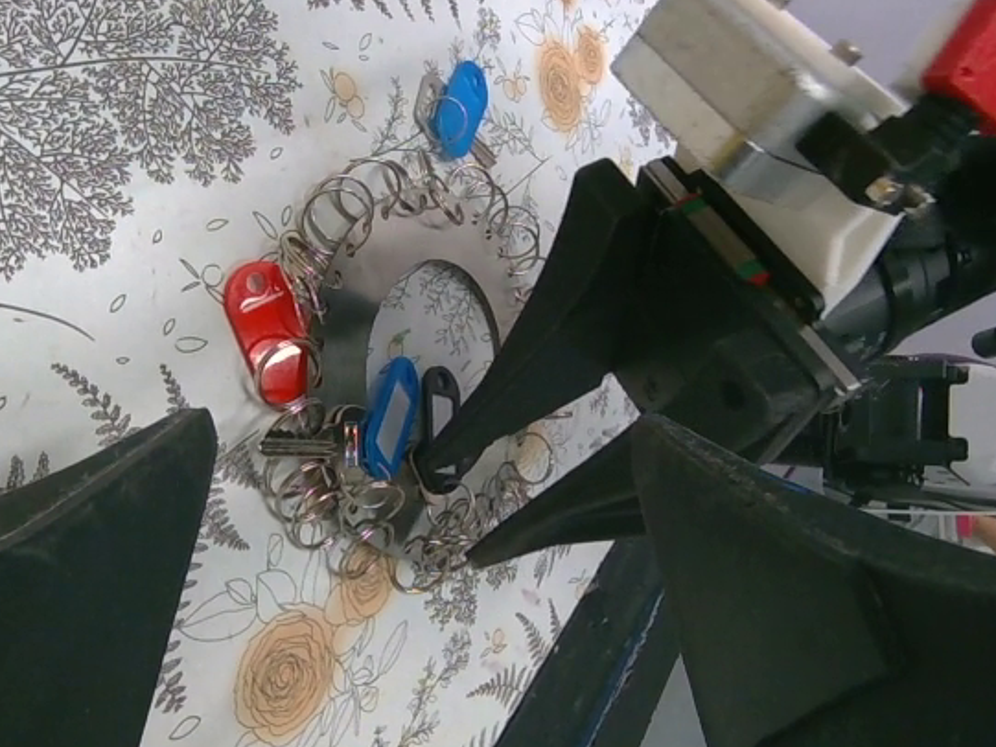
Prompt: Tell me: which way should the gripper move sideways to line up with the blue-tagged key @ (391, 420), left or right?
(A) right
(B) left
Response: B

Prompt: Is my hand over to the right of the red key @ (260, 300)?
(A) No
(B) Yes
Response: B

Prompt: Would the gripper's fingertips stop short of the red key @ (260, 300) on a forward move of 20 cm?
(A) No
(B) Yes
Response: A

